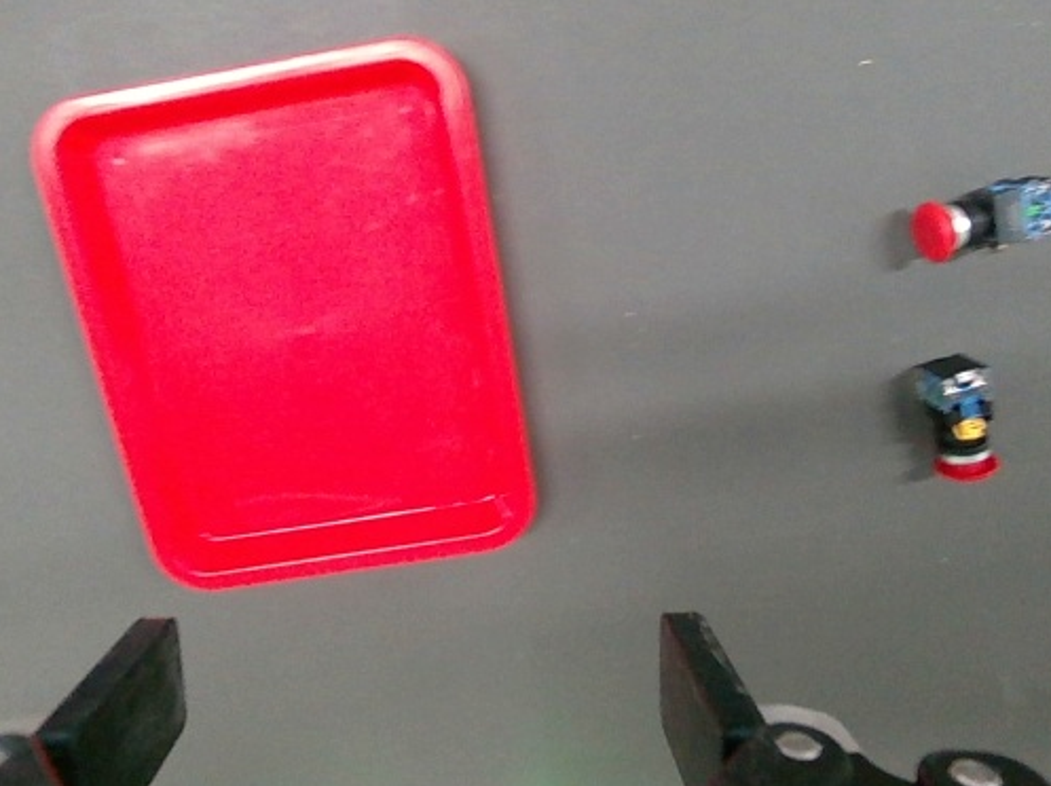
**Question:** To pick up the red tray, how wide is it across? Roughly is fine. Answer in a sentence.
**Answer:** In reality, the red tray is 27cm wide.

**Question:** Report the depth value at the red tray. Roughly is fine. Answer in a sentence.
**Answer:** The photo places the red tray at a depth of 53cm.

